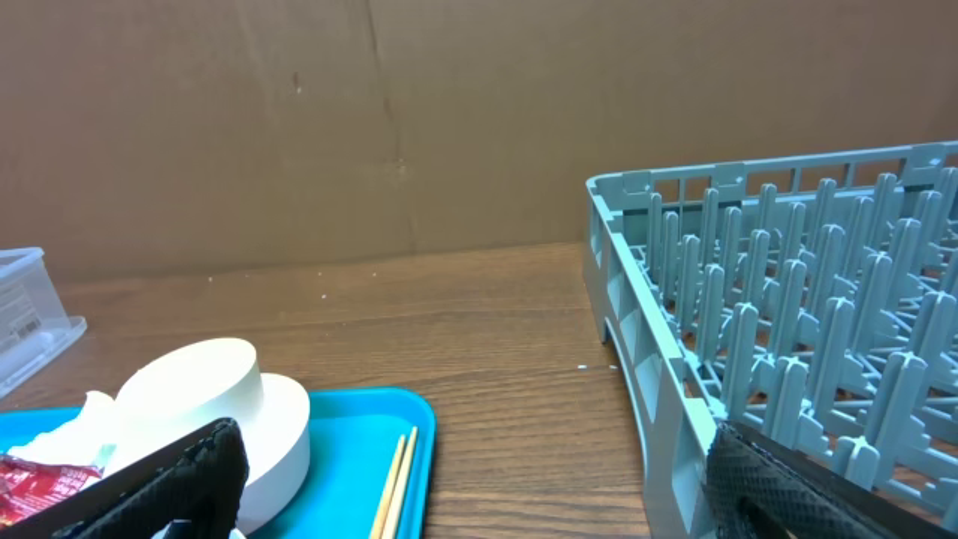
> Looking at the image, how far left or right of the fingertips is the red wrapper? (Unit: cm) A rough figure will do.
29 centimetres to the left
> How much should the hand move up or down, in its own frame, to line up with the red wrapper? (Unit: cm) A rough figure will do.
19 centimetres down
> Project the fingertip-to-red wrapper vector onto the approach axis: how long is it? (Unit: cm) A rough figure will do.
15 centimetres
